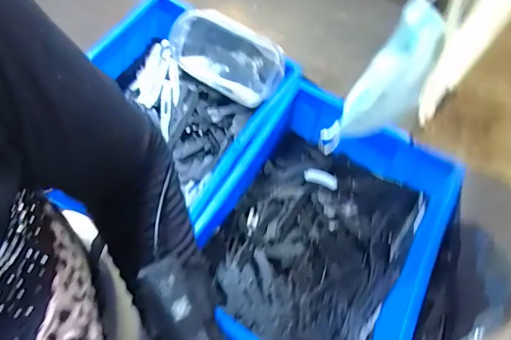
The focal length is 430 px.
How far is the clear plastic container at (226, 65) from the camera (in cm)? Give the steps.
Edges: (172, 25), (278, 86)
Real size ≈ 20.9 cm
Apparent size = sqrt((278 - 172)^2 + (86 - 25)^2) = 122 px
Depth = focal length * real size / apparent size = 430 * 20.9 / 122 = 73.7 cm
